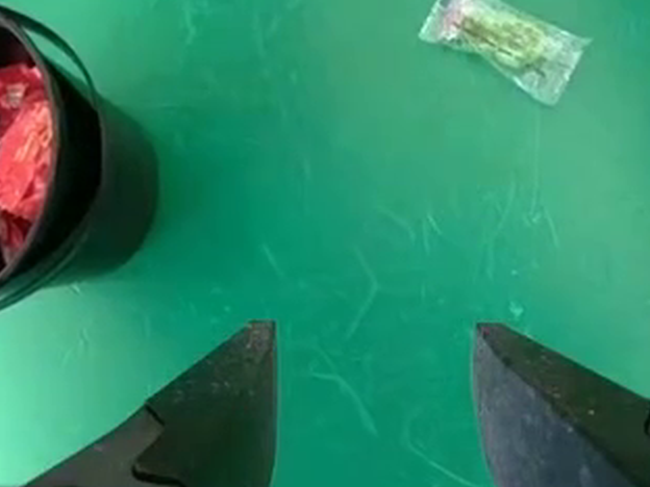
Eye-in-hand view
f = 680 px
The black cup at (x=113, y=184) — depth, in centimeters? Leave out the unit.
32.9
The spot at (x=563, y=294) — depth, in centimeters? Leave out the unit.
33.2
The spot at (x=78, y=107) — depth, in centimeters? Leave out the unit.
29.9
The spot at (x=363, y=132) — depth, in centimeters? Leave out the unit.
36.5
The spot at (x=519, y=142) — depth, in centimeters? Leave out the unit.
34.2
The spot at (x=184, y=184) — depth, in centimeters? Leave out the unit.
39.2
